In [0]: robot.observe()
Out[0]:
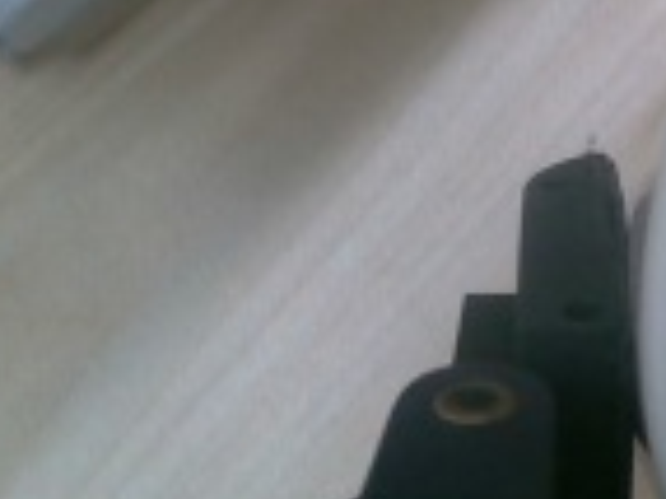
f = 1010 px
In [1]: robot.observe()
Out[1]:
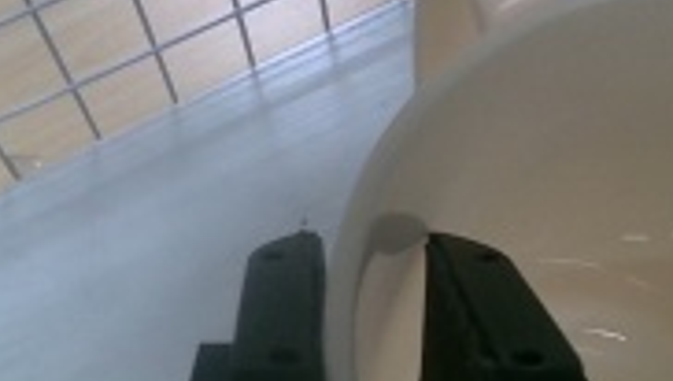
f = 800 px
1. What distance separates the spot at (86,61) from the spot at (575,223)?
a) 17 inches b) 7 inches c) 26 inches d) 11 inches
b
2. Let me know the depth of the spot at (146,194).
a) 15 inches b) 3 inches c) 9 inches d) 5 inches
c
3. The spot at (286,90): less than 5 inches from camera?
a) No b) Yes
a
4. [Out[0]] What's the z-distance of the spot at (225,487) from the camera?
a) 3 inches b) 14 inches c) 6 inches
c
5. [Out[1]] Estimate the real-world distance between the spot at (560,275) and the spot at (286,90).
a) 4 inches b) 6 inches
a
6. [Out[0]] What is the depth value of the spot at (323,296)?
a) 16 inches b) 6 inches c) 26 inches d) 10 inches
b
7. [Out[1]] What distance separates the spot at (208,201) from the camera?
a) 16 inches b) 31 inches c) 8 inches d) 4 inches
c
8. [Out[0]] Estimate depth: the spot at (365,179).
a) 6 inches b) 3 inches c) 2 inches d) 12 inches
a
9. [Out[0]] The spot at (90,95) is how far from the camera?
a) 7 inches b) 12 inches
a
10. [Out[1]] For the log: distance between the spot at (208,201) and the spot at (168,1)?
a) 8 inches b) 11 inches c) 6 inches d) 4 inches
d
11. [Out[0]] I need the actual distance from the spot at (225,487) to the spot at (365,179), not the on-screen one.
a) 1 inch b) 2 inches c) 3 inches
b
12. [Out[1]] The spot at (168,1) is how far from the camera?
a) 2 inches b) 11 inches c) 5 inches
b
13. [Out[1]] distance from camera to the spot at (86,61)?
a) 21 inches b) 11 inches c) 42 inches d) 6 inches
b
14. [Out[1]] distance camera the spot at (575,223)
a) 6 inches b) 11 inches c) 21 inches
a
